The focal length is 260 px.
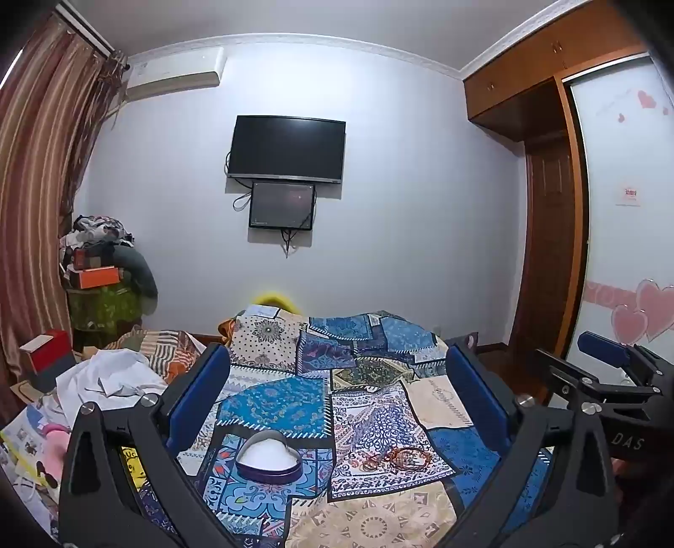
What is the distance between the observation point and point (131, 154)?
1.33 metres

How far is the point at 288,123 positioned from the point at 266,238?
0.77 m

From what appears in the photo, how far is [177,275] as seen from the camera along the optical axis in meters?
1.54

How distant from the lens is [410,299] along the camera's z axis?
6.072ft

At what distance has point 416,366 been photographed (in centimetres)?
79.1

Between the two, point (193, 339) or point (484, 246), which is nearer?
point (193, 339)

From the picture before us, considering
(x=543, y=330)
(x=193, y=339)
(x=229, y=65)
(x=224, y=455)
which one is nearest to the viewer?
(x=224, y=455)

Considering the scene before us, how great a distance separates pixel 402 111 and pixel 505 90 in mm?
834

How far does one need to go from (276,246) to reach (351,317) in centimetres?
77.5

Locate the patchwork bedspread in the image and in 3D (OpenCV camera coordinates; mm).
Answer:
(278, 396), at (-128, 271, 504)

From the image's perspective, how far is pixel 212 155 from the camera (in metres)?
1.47

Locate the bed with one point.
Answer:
(379, 519)

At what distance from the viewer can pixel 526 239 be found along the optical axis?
1.87m

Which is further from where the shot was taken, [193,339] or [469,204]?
[469,204]

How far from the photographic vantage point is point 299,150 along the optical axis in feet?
4.93

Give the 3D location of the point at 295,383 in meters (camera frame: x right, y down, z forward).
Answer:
(-0.105, 0.281, 0.603)

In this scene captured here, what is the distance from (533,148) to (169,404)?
2.70m

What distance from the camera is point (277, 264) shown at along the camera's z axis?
165.2 cm

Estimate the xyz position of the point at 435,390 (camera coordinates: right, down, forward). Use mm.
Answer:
(233, 284, 542)
